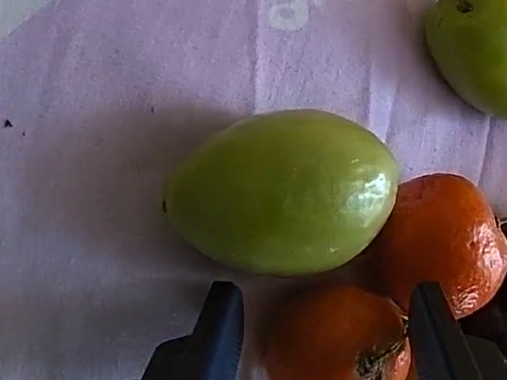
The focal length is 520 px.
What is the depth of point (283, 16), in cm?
14.3
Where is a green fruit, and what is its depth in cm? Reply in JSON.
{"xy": [292, 190], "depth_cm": 10.9}
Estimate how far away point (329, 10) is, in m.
0.150
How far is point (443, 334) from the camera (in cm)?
9.8
